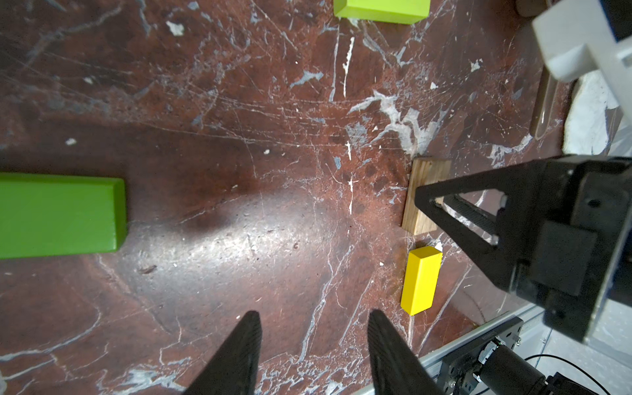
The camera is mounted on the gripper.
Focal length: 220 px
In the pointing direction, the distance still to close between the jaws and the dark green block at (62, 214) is 1.4 centimetres.
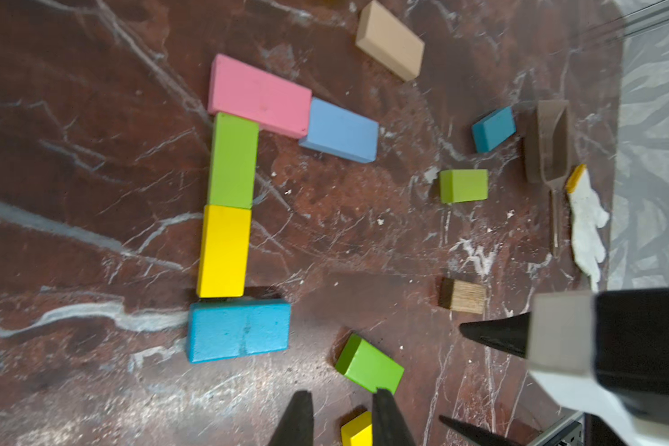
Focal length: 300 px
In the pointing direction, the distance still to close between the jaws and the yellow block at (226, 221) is 10.0 centimetres.
